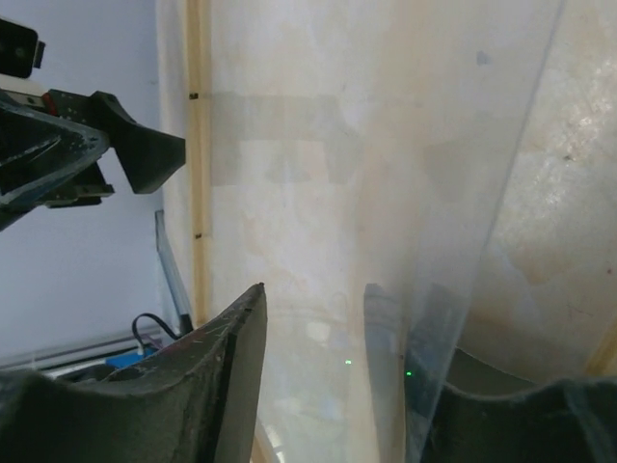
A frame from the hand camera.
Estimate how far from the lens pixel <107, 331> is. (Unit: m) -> 0.79 m.
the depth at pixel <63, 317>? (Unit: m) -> Looks like 0.73 m.
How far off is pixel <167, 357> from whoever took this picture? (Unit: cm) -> 9 cm or so.
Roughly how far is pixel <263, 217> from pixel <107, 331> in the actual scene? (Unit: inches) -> 27 in or so.
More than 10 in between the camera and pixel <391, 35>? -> No.
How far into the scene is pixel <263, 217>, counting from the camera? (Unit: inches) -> I'd estimate 10 in.
